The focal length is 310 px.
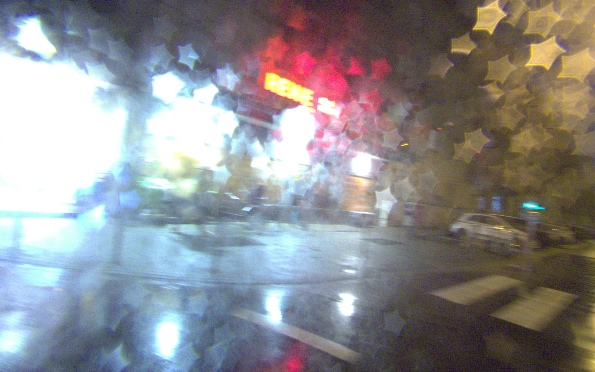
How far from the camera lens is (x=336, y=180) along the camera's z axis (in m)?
14.3

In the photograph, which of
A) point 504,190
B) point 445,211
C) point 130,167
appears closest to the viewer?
point 130,167

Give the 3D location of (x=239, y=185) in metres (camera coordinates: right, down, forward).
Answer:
(-2.12, -0.29, 10.81)

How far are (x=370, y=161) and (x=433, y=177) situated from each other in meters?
7.84

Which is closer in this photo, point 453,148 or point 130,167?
point 130,167

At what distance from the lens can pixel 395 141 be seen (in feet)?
56.1

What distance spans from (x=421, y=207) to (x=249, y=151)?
13.0 m

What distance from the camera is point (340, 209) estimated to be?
48.2ft

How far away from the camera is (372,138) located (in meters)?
14.5

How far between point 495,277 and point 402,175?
36.5 ft

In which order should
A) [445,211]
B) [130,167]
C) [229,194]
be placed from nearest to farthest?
[130,167] → [229,194] → [445,211]

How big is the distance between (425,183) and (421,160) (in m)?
2.87

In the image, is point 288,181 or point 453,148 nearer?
point 288,181

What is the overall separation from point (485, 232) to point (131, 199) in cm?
1679

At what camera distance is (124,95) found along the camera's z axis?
8305 mm

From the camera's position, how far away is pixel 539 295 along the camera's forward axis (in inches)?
260

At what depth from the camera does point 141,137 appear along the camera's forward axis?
27.9 feet

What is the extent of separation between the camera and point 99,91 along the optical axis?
8681mm

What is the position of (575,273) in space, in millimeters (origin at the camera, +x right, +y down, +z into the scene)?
(9446, 2591, 10428)

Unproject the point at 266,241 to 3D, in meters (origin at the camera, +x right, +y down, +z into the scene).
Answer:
(-0.89, 1.24, 8.29)

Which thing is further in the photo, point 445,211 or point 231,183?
point 445,211

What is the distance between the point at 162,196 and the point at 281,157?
4679mm

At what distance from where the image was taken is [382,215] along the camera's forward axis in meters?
17.2
